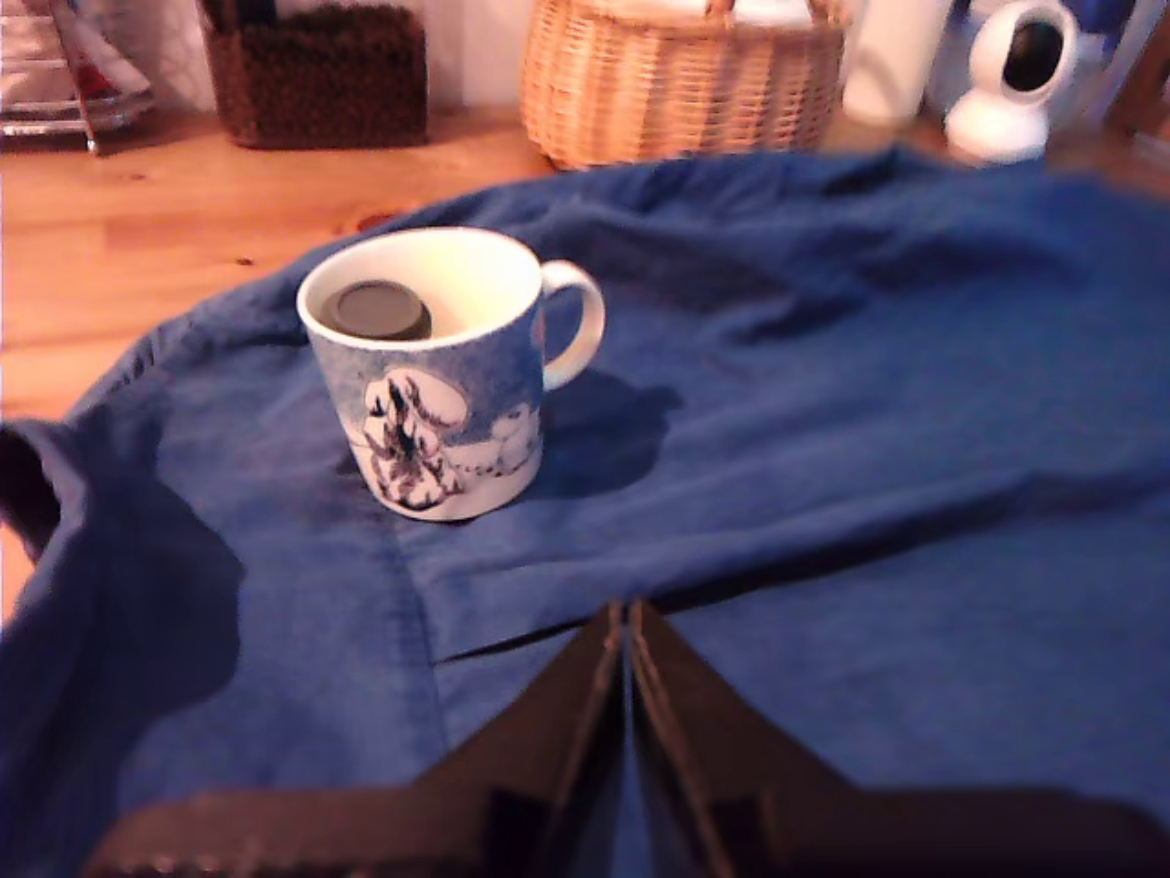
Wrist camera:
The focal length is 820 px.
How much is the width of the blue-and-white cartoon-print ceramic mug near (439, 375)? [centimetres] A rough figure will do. 11 centimetres
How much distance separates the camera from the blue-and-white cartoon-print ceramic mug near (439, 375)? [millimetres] 262 millimetres
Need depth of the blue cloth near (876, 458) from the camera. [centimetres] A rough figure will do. 36 centimetres
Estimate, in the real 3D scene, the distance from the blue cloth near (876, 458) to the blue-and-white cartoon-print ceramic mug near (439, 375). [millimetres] 200 millimetres
